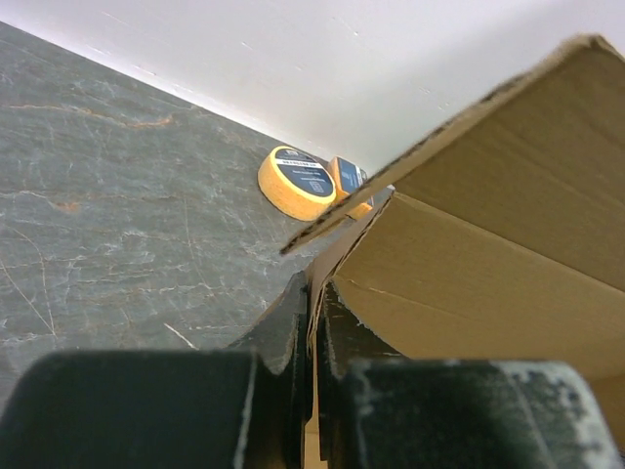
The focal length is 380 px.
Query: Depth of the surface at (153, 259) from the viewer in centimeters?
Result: 34.1
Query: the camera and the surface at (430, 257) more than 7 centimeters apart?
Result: yes
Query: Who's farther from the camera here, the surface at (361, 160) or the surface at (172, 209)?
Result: surface at (361, 160)
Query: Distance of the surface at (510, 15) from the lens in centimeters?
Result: 61.0
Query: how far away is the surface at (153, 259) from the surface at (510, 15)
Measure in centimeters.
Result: 64.9
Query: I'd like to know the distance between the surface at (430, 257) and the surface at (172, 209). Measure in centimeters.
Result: 31.1
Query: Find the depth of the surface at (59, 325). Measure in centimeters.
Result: 26.0
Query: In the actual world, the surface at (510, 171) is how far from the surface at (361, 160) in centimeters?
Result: 65.3
